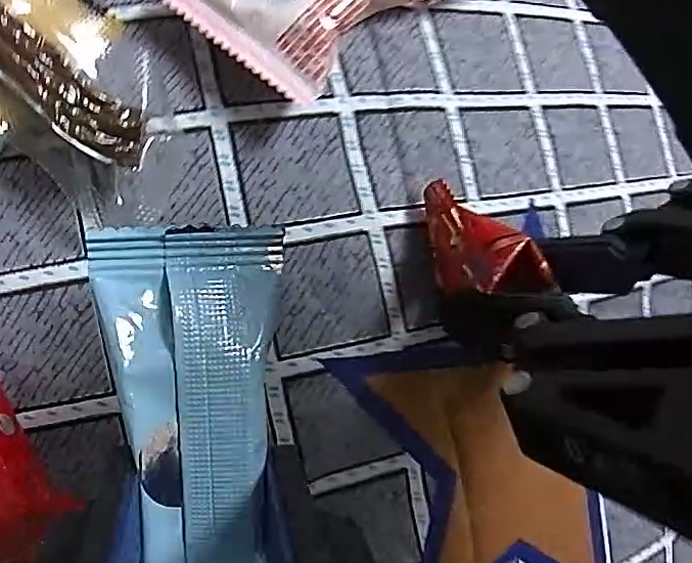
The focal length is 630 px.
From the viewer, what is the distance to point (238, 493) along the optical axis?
0.109 metres

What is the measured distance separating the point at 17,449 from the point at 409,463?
12.3 cm

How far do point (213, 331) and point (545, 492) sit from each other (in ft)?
0.550

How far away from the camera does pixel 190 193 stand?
0.181 m

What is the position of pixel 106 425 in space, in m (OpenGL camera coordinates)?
(-0.067, -0.041, -0.166)

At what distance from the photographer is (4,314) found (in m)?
0.157

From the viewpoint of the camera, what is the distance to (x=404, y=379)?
203 millimetres

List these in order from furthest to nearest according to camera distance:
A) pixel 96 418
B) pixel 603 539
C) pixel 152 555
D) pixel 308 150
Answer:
pixel 603 539 → pixel 308 150 → pixel 96 418 → pixel 152 555

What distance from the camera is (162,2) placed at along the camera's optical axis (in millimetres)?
182

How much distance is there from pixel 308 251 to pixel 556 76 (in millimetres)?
138

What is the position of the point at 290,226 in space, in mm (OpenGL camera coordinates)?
(-17, 17, -192)

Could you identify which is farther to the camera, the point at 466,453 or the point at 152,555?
the point at 466,453

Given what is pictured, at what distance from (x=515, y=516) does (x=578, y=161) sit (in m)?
0.140

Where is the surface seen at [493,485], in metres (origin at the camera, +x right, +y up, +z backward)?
(0.055, -0.071, -0.214)

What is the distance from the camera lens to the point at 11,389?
0.511 ft

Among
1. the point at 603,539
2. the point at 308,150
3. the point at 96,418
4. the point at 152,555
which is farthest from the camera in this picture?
the point at 603,539

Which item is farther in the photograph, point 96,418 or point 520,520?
point 520,520

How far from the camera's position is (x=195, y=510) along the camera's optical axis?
0.107 metres

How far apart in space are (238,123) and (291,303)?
5.8 centimetres

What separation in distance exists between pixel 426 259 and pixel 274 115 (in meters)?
0.069

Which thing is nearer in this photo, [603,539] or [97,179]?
[97,179]

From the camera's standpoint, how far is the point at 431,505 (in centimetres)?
20.4

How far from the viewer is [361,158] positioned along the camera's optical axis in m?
0.204
